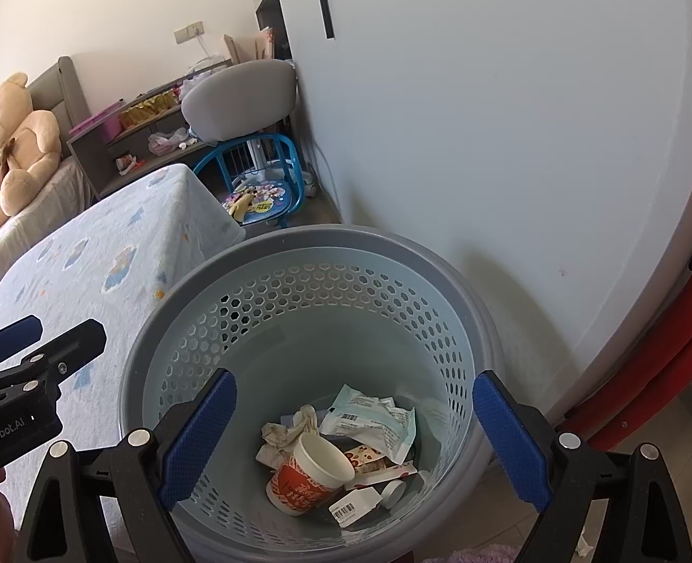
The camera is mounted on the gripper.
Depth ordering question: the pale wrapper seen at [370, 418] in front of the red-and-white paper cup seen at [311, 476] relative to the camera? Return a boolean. False
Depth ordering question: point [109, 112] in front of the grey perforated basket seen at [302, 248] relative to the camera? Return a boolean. False
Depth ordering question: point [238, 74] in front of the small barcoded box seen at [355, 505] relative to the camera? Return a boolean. False
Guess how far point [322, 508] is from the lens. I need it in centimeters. In camera coordinates, point [322, 508] has a depth of 28.1 centimeters.
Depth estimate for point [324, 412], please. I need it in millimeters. The range from the camera to point [324, 412] is 372 millimeters.
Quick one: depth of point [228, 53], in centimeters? Point [228, 53] lies at roughly 117.9 centimeters from the camera.
